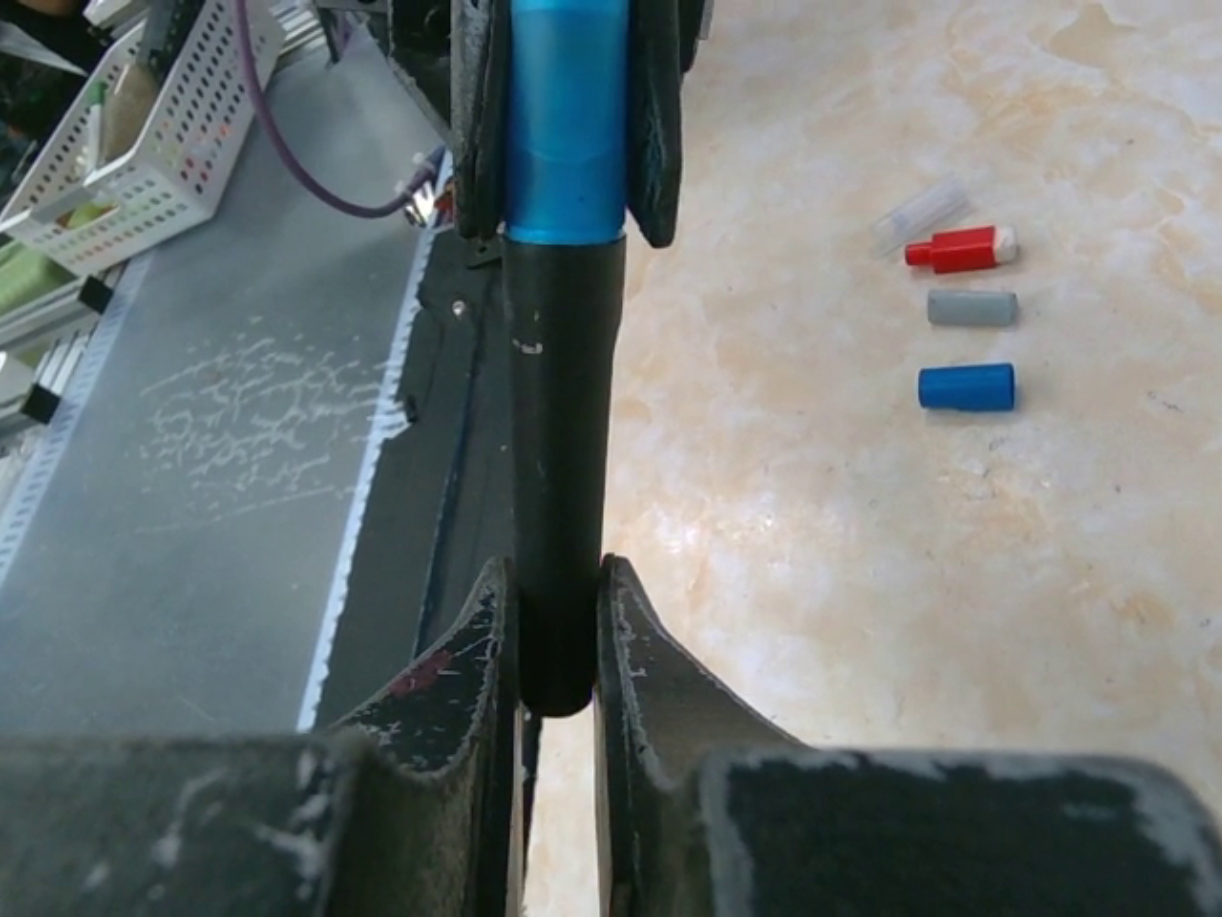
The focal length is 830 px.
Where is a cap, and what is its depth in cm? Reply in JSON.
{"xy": [566, 115], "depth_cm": 9.7}
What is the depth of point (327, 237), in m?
0.602
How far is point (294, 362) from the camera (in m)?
0.541
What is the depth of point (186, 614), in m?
0.468
